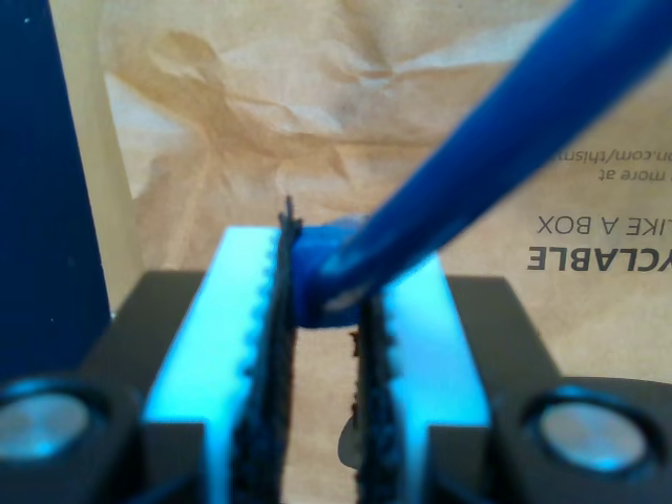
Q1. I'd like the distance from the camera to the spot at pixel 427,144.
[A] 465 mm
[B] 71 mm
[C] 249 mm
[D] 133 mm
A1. C

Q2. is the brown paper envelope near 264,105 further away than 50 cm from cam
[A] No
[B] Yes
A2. A

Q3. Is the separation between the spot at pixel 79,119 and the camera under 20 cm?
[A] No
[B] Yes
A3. A

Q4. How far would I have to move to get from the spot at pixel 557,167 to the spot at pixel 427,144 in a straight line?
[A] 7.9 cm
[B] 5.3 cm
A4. B

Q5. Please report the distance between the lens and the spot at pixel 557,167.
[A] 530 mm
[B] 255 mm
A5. B

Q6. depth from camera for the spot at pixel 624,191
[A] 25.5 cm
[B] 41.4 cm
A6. A

